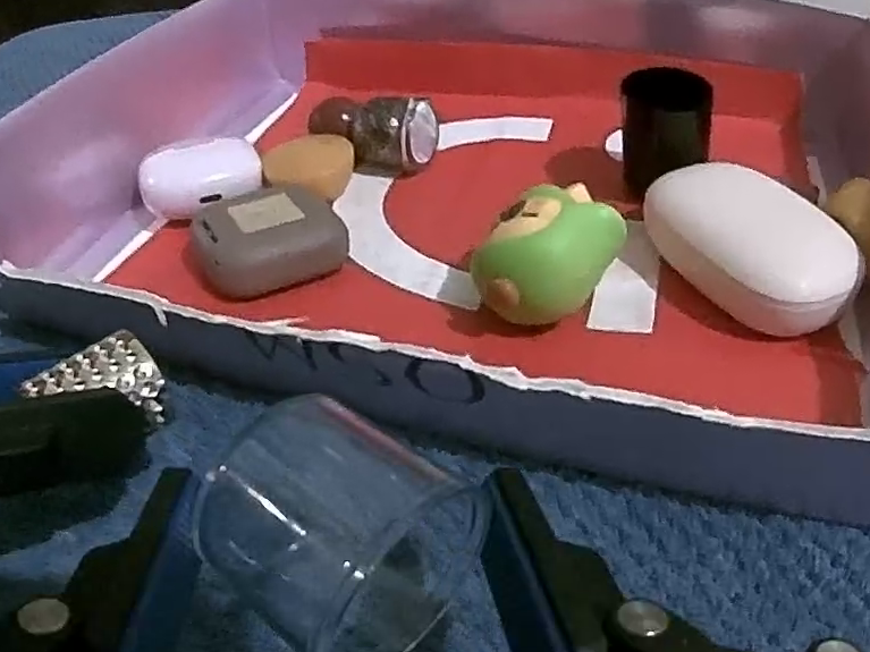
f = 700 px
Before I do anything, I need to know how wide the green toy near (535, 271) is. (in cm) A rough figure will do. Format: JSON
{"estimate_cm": 3}
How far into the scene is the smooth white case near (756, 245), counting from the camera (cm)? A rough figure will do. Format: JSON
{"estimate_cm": 18}
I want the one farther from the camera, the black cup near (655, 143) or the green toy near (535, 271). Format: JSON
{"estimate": "black cup"}
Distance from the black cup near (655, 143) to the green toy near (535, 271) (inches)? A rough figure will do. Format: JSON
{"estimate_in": 3}
